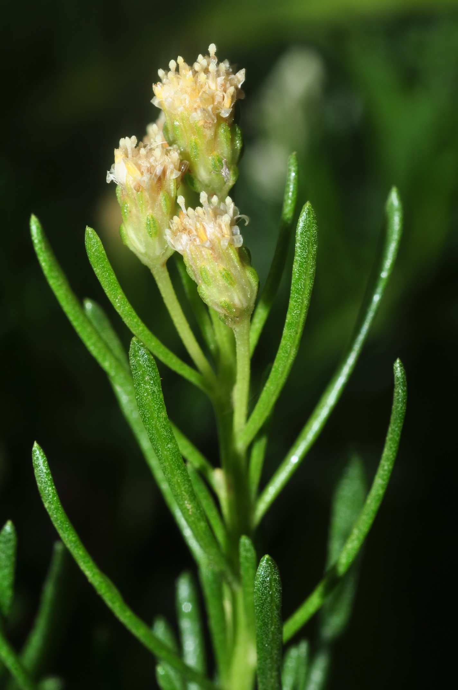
Tell me the actual length of the linear green leaf near (107, 367). In cm, please. Tell me briefly.
=> close to 1.5 cm
So how long's the narrow leaf near (348, 358) (cm)? Tell me briefly.
=> I'd say 1.5 cm.
Could you estimate how far the linear green leaf near (107, 367) is from the camera (cm)? Tell me briefly.
=> About 4.2 cm.
How long would a straight line from the linear green leaf near (107, 367) to the flower cluster near (206, 172) be (cm)? Tell me briefly.
=> Just about 0.9 cm.
